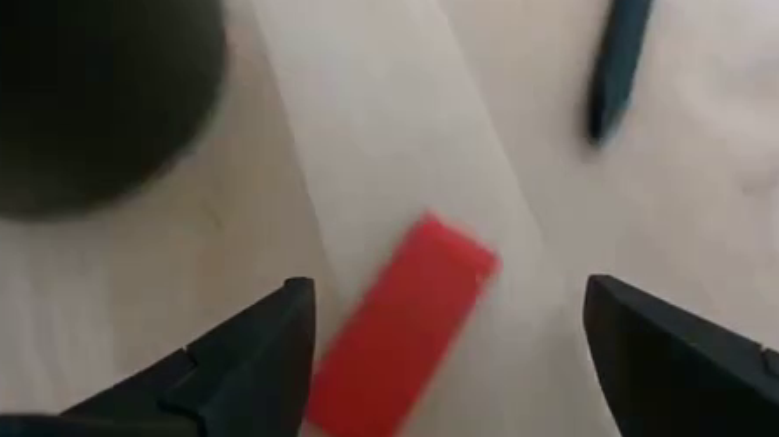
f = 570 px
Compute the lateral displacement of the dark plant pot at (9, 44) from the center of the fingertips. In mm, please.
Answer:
left by 62 millimetres
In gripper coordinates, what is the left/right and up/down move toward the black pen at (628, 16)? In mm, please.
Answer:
right by 47 millimetres and up by 50 millimetres
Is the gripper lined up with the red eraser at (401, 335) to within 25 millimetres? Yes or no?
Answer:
yes
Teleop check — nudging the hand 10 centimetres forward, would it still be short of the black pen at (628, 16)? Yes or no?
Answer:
no
